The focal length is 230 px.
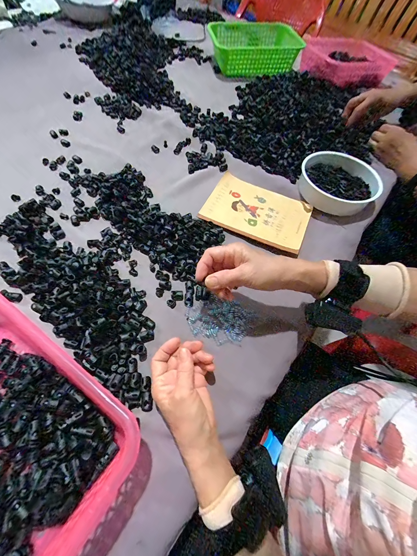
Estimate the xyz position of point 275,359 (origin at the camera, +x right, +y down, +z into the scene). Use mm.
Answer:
(101, 123, 349)

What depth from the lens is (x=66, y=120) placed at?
615 millimetres

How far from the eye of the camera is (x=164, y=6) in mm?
1043

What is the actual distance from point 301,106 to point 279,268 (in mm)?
522

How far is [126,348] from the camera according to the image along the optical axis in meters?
0.327

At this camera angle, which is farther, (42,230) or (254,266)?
(42,230)

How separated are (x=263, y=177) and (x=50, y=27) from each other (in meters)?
1.066

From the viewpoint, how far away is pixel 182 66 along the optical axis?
32.14 inches

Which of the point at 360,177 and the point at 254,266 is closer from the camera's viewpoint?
the point at 254,266

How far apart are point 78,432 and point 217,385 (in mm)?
172

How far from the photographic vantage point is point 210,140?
58.4cm

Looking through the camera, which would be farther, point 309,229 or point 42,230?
point 309,229

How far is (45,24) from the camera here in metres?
0.891

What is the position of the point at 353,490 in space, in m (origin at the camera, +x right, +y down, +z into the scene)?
(0.155, 0.227, 0.249)

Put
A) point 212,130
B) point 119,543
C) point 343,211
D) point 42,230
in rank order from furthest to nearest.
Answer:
1. point 212,130
2. point 343,211
3. point 42,230
4. point 119,543

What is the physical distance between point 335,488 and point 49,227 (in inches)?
22.31

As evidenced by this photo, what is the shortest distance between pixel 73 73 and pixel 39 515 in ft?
3.402

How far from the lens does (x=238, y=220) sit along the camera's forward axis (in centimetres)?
47.1

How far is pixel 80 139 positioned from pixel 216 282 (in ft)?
1.822

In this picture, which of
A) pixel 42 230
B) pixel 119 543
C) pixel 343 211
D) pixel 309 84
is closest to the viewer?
pixel 119 543

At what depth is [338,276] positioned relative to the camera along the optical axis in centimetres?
30.3

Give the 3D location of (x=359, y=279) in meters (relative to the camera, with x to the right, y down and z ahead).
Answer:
(0.193, 0.002, 0.297)

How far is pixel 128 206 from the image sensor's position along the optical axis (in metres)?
0.455
